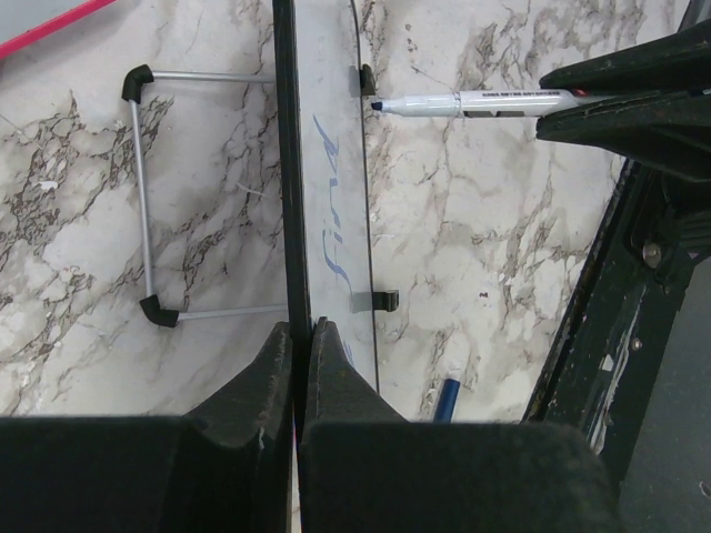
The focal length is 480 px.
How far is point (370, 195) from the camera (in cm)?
36.8
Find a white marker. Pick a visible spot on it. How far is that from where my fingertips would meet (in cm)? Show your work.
Where the fingertips would meet: pixel (306, 332), depth: about 14.9 cm
White marker: pixel (473, 104), depth: about 17.9 cm
Forward = object depth - fingertip depth = 17.9 - 14.9 = 3.0 cm
Right of the fingertips: about 6.1 cm
Down from the fingertips: about -8.1 cm
Distance = sqrt(forward^2 + right^2 + down^2) = sqrt(3.0^2 + 6.1^2 + (-8.1)^2) = 10.6 cm
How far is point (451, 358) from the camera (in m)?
0.39
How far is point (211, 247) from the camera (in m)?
0.31
